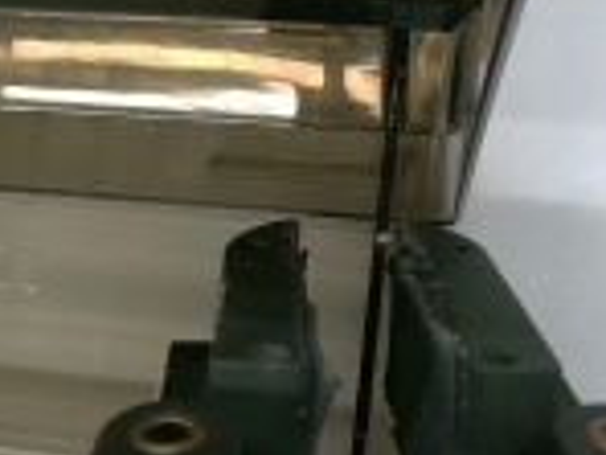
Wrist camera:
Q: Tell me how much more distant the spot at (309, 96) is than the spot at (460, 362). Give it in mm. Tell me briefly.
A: Depth difference is 48 millimetres.
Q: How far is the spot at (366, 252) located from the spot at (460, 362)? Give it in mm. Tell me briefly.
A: Best guess: 47 millimetres.
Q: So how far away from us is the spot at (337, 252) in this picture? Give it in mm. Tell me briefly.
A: That's 118 millimetres.
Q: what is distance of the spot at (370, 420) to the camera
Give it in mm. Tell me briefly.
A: That's 109 millimetres.
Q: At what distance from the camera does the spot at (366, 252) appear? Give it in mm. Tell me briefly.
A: 117 millimetres or so.
